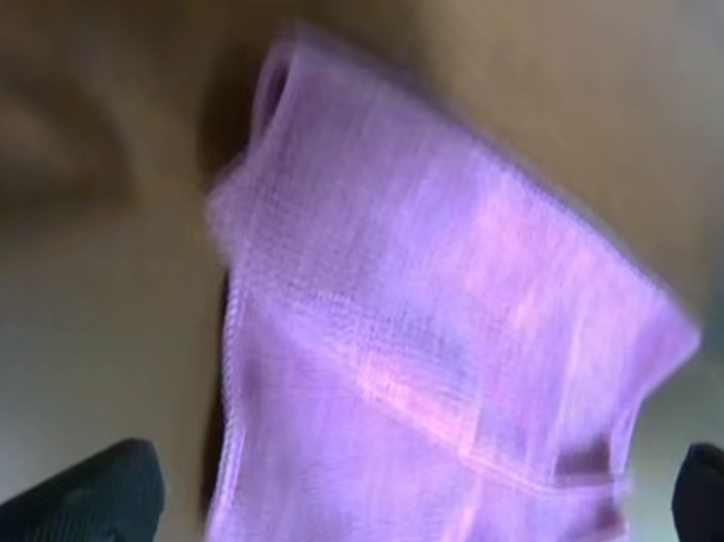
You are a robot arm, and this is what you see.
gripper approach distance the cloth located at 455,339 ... 11.1 centimetres
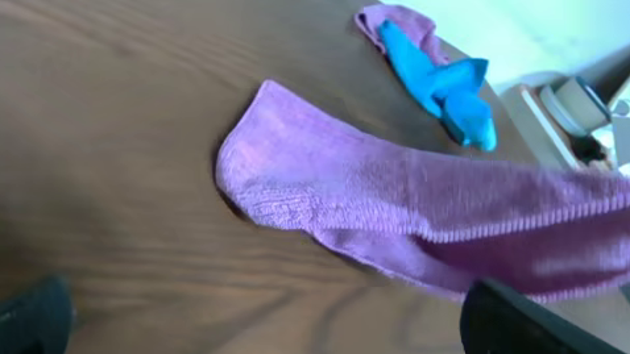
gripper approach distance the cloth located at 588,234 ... 10.5 centimetres
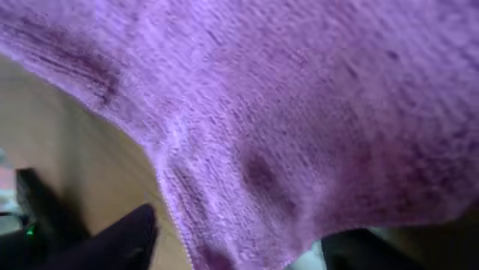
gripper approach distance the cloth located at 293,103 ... 2.2 centimetres
